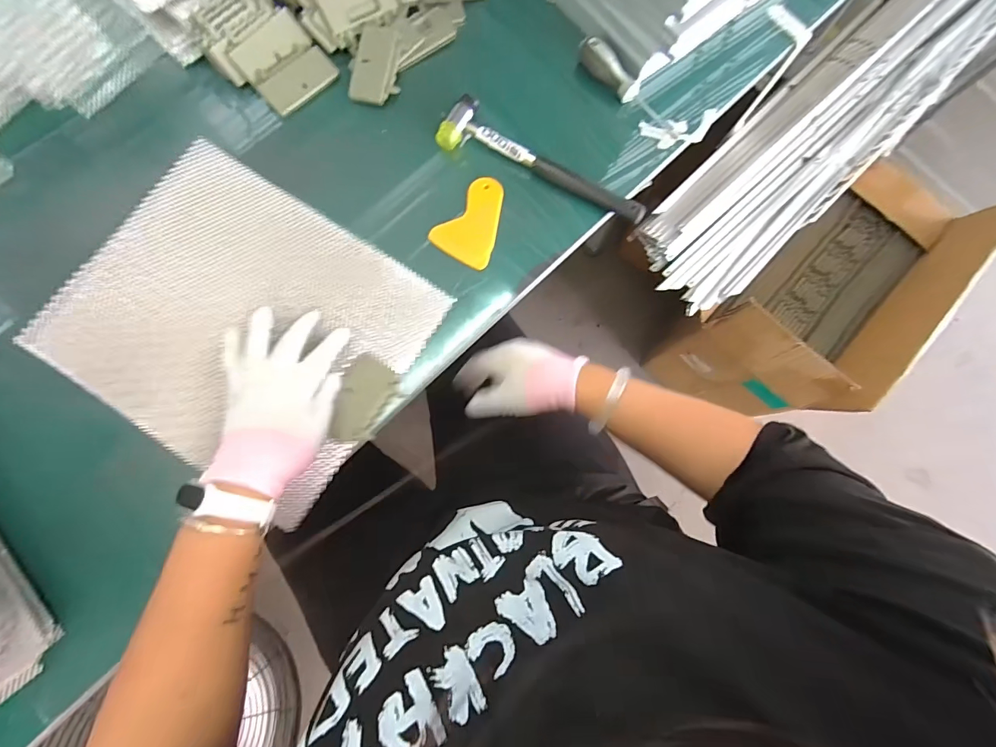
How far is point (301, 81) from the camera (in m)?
0.49
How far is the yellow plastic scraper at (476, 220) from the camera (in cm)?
47.4
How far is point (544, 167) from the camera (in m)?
0.47
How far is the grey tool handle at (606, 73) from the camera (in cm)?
49.8
